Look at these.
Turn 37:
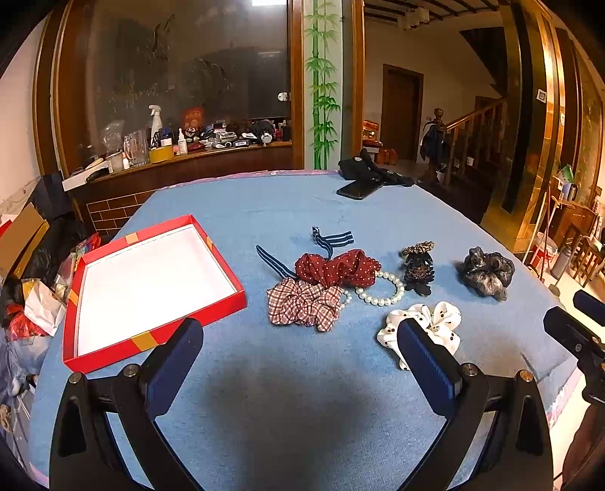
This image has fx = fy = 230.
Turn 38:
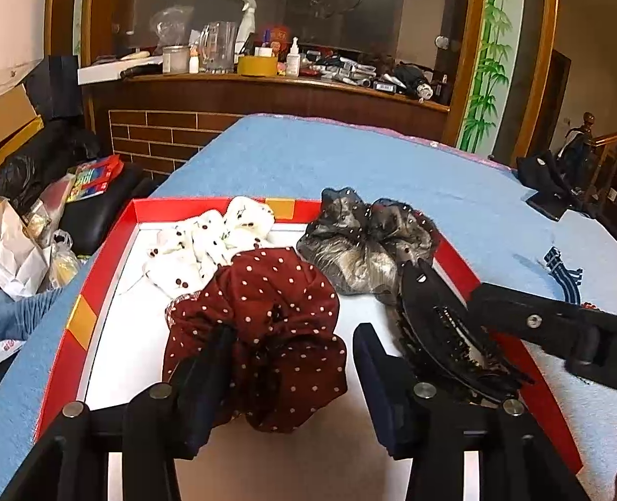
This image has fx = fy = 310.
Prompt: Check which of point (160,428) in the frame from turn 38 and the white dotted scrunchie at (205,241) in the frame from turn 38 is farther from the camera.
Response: white dotted scrunchie at (205,241) in the frame from turn 38

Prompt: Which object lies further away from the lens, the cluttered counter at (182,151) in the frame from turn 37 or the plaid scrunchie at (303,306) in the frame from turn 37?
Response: cluttered counter

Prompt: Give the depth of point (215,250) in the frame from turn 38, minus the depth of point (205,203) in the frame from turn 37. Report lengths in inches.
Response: -14.6

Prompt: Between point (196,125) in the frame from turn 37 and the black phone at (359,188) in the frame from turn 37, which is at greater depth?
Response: point (196,125) in the frame from turn 37

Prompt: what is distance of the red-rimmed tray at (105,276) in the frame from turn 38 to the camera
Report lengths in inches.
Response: 6.7

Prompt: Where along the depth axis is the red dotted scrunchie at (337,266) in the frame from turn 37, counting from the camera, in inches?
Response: 10.0

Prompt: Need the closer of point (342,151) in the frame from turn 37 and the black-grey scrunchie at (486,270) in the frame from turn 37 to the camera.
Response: black-grey scrunchie at (486,270) in the frame from turn 37

